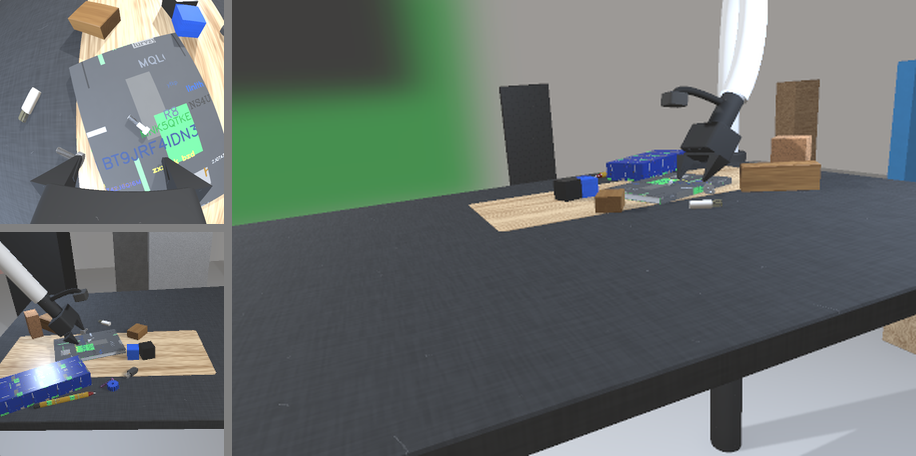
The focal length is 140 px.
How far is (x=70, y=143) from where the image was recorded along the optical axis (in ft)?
0.53

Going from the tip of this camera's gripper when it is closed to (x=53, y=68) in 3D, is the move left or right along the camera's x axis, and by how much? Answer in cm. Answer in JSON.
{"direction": "left", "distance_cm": 9.3}

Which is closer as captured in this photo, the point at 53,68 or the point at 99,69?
the point at 99,69

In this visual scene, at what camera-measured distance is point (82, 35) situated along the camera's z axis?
184mm

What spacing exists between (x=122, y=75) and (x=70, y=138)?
0.10 metres

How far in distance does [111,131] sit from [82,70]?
80 mm

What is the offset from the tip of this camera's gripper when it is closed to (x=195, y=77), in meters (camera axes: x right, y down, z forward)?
(0.086, -0.085, 0.007)

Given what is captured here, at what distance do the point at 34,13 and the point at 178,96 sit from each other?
1.085 ft

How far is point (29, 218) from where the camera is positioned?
0.15m

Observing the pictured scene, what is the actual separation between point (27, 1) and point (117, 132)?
418 mm

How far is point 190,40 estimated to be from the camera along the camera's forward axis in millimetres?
155

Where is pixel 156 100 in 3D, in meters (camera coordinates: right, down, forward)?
(0.046, -0.012, 0.139)

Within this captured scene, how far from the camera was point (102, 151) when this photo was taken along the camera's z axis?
13.9cm

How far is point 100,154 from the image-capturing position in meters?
0.14

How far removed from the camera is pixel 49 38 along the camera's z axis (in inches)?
7.72

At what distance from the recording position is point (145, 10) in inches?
6.90

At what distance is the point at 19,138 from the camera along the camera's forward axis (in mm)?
175

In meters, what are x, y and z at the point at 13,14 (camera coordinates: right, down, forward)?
(-0.277, -0.264, 0.248)

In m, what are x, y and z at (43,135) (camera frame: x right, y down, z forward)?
(-0.091, 0.031, 0.168)

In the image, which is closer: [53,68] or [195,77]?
[195,77]

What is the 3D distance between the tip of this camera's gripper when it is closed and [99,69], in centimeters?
10.1

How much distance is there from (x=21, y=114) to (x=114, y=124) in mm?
131

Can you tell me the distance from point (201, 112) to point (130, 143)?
0.08 metres
